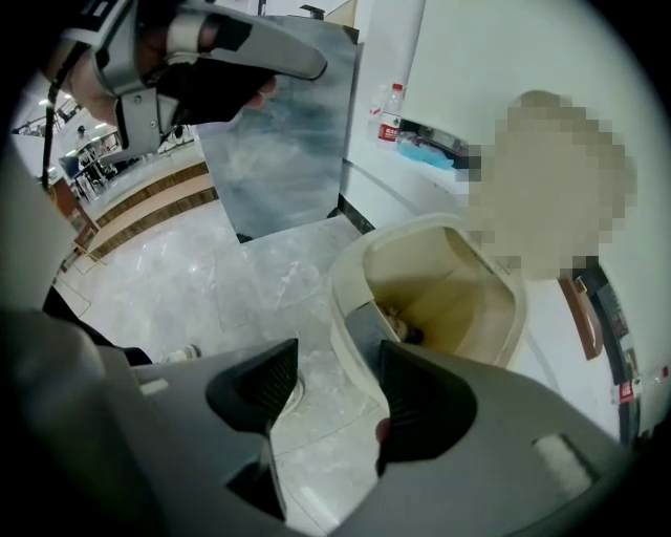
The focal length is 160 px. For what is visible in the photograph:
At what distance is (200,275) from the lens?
0.561 metres

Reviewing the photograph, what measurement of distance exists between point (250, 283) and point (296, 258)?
0.211 meters

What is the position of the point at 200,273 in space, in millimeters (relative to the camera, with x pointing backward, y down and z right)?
(-567, 31, -602)

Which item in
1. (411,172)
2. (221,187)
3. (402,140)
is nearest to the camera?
(411,172)

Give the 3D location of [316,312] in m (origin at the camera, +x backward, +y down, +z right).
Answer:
(-0.530, 0.158, -0.076)

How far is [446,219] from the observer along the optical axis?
22.6 centimetres

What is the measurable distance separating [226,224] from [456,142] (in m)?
1.100

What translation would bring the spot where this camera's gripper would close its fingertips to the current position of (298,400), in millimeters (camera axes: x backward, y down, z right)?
(-255, 325, -105)

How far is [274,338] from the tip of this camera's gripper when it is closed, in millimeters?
450

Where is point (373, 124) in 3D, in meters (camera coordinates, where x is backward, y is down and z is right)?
(-0.453, -0.514, 0.129)

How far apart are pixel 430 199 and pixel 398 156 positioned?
0.662ft

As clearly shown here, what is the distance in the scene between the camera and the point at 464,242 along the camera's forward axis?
0.223 m

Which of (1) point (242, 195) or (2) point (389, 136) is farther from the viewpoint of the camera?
(1) point (242, 195)

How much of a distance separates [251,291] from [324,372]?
0.387 meters

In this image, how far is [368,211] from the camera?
649mm

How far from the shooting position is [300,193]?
631mm

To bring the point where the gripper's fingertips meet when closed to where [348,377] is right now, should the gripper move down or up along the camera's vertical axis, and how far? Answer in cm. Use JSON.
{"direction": "down", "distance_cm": 28.0}

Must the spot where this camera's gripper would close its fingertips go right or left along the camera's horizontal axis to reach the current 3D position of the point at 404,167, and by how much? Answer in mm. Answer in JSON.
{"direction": "right", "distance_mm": 204}

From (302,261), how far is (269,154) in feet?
1.377

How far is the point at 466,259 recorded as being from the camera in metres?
0.238

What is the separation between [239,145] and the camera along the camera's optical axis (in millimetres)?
377

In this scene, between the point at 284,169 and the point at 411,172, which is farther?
the point at 284,169

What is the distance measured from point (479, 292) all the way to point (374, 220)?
0.480 m

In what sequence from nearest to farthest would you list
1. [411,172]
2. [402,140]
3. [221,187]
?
[411,172], [221,187], [402,140]

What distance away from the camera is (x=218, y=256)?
0.624 metres

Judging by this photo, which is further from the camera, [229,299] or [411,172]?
[229,299]

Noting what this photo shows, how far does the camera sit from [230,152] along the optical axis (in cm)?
37.8
